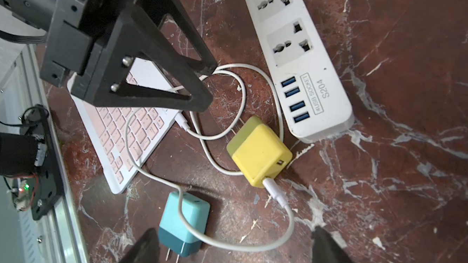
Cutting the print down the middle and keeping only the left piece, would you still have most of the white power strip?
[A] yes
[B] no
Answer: [B]
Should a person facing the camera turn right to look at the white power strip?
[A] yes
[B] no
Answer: [B]
